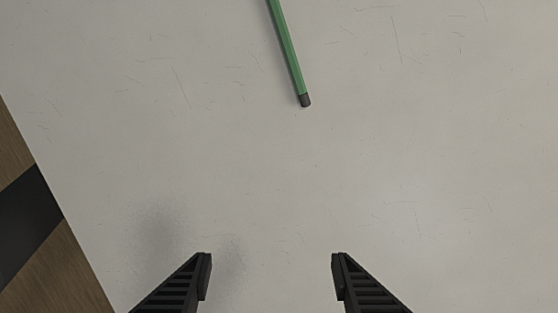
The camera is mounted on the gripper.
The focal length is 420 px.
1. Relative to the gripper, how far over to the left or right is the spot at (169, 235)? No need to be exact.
The left/right gap between the gripper fingers and the spot at (169, 235) measures 0.12 metres to the left.
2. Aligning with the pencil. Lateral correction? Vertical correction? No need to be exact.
The gripper is lined up with the pencil once it moves 0.01 metres to the right and 0.04 metres up.
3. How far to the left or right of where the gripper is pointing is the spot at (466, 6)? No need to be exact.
To be in line with the spot at (466, 6), the fingertips should slide 0.17 metres to the right.
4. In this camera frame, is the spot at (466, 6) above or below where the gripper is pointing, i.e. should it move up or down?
In the gripper's camera frame, the direction toward the spot at (466, 6) is up.
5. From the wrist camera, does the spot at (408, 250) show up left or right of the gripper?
For alignment with the spot at (408, 250), the direction of travel is right.
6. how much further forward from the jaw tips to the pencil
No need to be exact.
Measured along the approach axis, the fingertips are short of the pencil by 0.27 metres.
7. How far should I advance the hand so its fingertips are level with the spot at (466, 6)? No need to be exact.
For the fingertips to be even with the spot at (466, 6), the arm must advance 0.27 metres.
